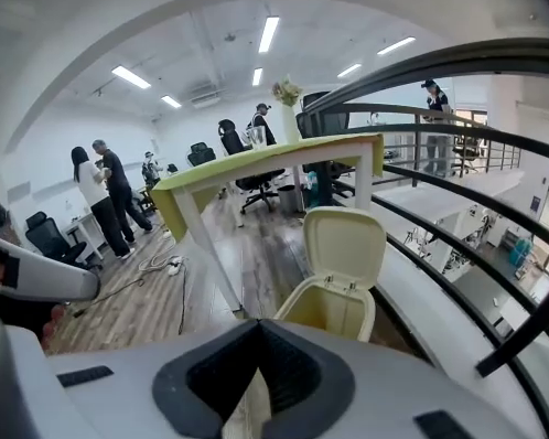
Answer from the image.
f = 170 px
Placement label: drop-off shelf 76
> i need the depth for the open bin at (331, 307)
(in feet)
~1.6 feet
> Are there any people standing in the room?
Yes, several people are standing in the room.
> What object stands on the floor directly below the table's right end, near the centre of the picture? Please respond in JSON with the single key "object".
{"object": "cream-coloured bin with its lid open"}
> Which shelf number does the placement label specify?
Shelf 76
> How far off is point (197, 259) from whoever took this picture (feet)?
~5.0 feet
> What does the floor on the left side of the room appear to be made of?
The floor appears to be made of wood or wood-effect planks.
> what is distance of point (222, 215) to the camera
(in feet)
~8.2 feet
